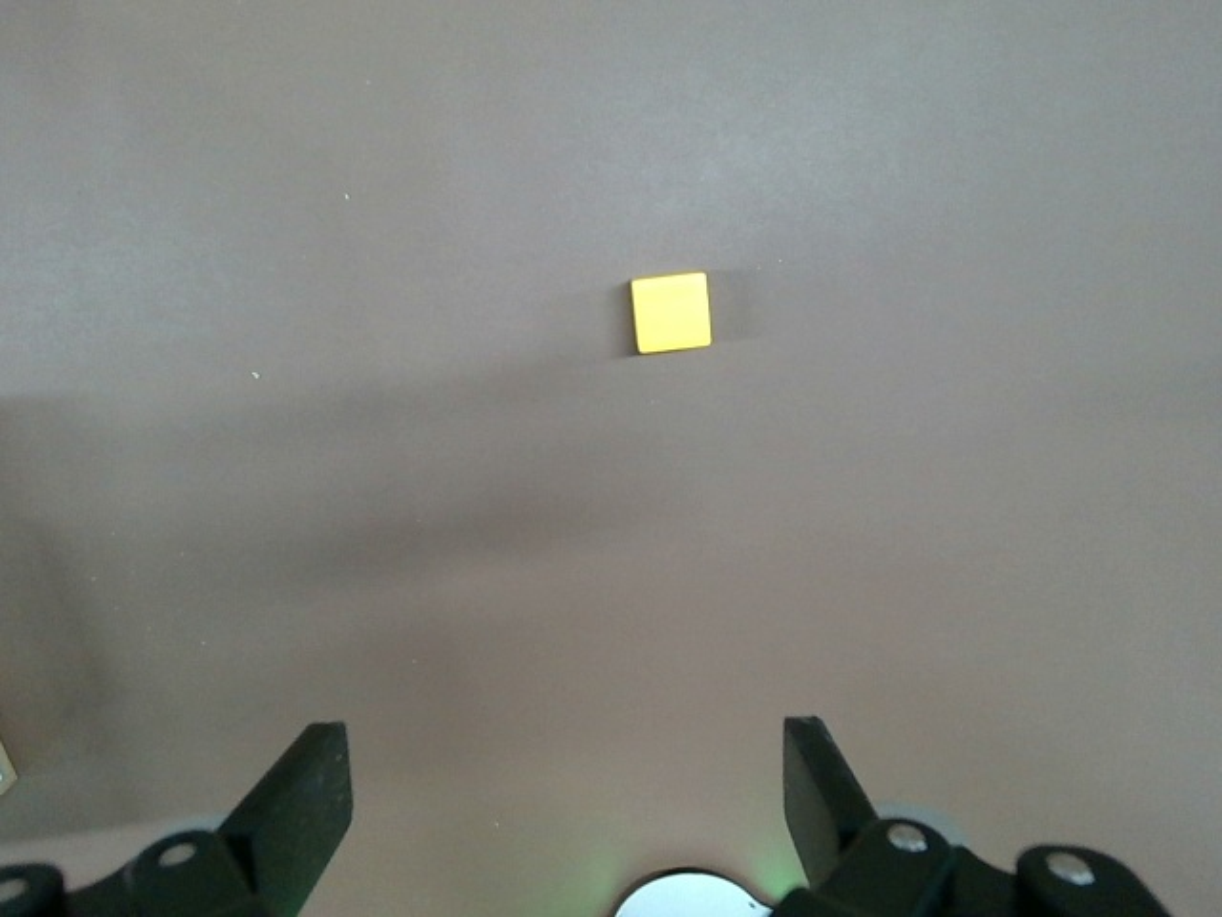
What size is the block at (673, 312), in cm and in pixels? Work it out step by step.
Actual span ≈ 5.2 cm
Opposite edges: (633, 317), (709, 309)
Span in pixels = sqrt((709 - 633)^2 + (317 - 309)^2) = 76 px
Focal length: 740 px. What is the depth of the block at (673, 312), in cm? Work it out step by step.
Distance from the camera = focal length * actual span / span in pixels = 740 * 5.2 / 76 = 50.6 cm
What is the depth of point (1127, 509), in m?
0.58
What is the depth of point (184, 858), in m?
0.10
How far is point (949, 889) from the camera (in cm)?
9.7
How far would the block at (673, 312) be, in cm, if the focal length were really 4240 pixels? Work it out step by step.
Distance from the camera = focal length * actual span / span in pixels = 4240 * 5.2 / 76 = 290.1 cm
